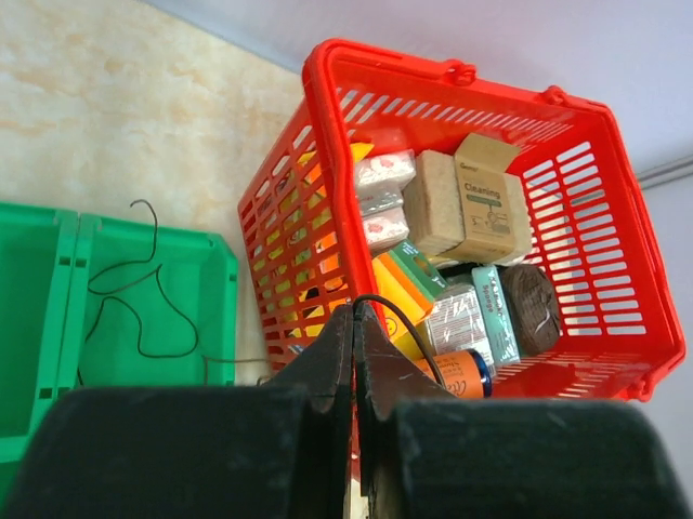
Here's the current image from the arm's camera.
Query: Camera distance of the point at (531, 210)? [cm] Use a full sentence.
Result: From the viewpoint of this photo, the point at (531, 210) is 59.5cm away.
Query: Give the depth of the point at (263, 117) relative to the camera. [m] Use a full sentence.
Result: The point at (263, 117) has a depth from the camera of 0.511m.
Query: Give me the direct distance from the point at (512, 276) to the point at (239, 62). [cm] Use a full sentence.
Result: The point at (512, 276) and the point at (239, 62) sit about 42.5cm from each other.
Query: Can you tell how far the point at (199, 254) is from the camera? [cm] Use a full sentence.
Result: From the viewpoint of this photo, the point at (199, 254) is 40.1cm away.
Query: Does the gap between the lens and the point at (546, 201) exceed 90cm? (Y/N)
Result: N
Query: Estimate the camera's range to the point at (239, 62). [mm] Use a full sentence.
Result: The point at (239, 62) is at a depth of 510mm.
